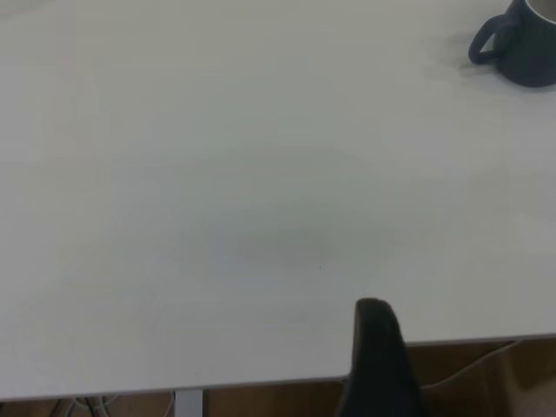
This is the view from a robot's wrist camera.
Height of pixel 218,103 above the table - 0 cm
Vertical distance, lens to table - 47 cm
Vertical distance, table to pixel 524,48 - 5 cm
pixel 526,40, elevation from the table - 6 cm
